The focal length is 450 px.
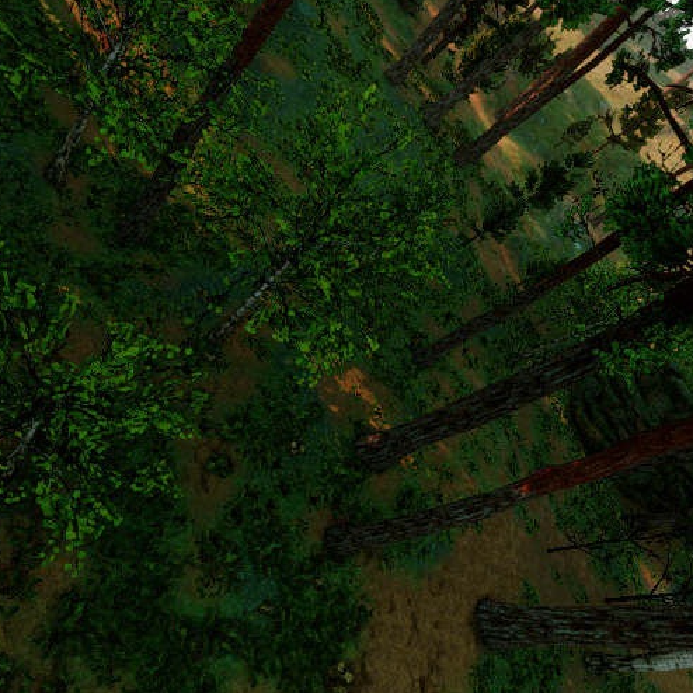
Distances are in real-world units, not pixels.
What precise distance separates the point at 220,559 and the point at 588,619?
1052 cm

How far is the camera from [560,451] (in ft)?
81.6

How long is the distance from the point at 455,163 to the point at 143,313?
24.8 metres

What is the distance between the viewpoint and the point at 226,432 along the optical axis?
39.6 ft

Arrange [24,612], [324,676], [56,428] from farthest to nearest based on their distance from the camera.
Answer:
[324,676] → [24,612] → [56,428]

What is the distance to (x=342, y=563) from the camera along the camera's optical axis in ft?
40.6

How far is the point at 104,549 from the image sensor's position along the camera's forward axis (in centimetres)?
873

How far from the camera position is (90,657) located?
25.3 ft

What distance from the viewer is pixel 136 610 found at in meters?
8.56

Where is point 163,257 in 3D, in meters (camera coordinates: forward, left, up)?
(14.52, 6.01, 2.83)

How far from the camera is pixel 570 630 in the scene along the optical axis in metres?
12.8

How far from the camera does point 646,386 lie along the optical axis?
28527 millimetres

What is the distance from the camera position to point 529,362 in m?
27.8

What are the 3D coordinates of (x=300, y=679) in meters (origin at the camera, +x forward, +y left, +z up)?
(9.96, 1.10, -7.95)

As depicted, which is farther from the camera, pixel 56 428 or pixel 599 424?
pixel 599 424

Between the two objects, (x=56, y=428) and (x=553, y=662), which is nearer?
(x=56, y=428)

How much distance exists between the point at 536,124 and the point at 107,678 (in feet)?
170

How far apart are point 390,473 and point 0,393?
11.1 metres

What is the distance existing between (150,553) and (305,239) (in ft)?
27.9

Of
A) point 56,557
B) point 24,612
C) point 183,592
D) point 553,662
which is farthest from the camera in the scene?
point 553,662

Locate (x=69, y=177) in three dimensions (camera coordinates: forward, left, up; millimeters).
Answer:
(13335, 8324, 4987)

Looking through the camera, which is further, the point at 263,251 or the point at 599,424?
the point at 599,424

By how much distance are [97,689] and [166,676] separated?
129 centimetres
